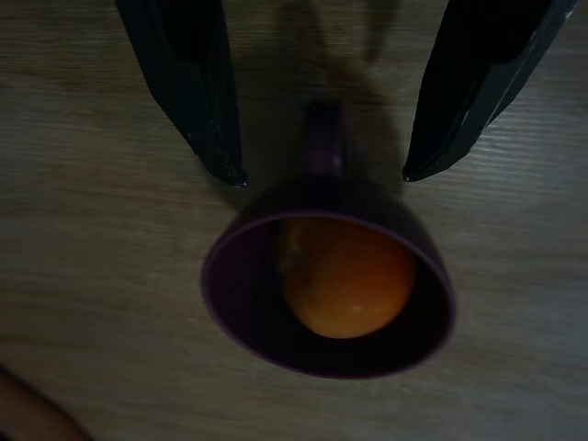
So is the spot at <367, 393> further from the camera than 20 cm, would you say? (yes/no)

Yes.

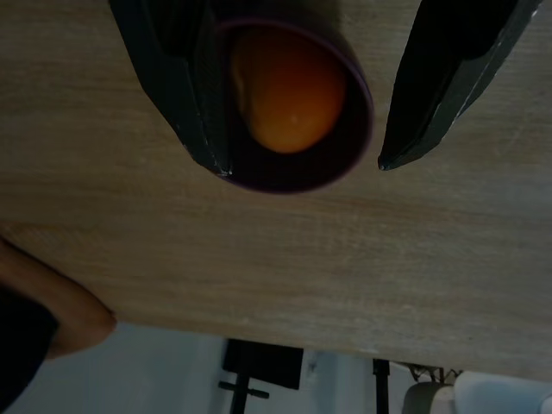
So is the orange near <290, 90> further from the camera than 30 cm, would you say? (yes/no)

No.

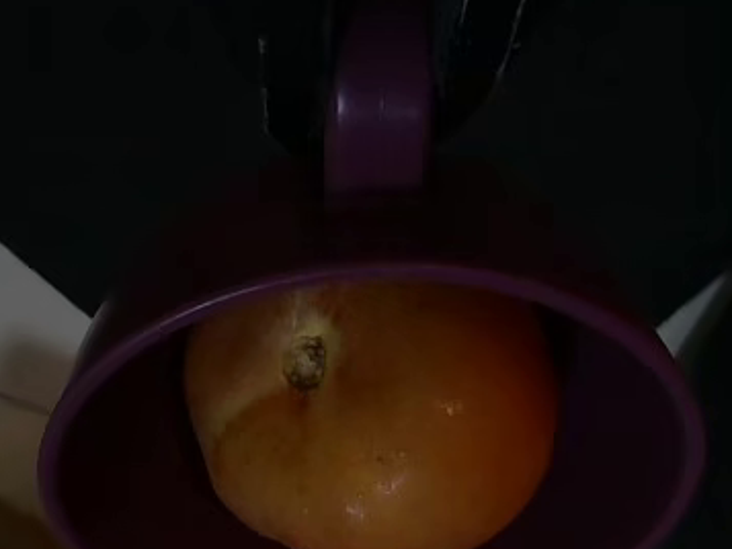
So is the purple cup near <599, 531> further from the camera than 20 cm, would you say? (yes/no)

No.

